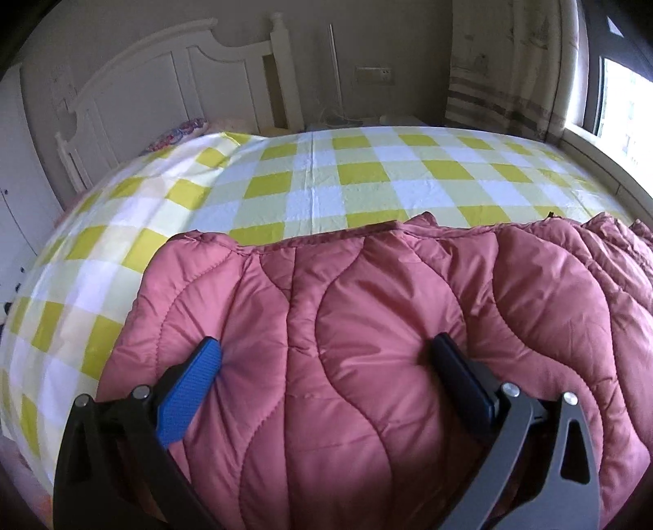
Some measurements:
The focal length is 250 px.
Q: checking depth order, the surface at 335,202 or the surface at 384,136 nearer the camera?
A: Closer: the surface at 335,202
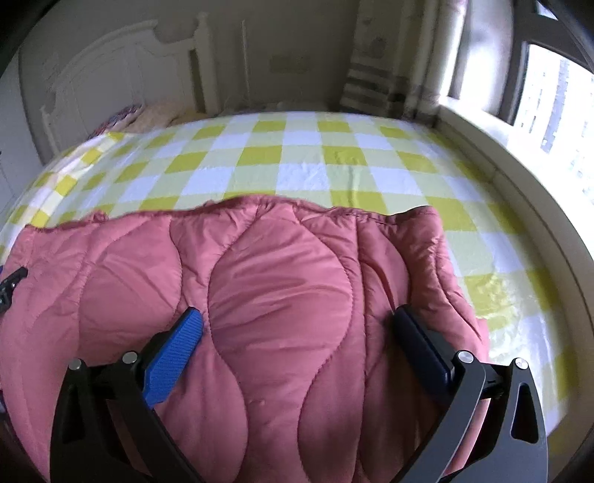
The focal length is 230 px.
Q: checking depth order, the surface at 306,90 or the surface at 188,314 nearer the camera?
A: Closer: the surface at 188,314
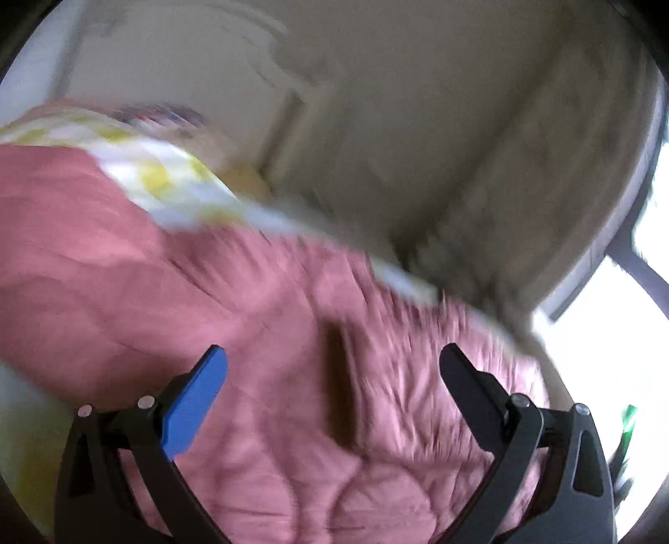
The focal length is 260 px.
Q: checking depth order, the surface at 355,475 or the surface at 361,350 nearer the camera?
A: Closer: the surface at 355,475
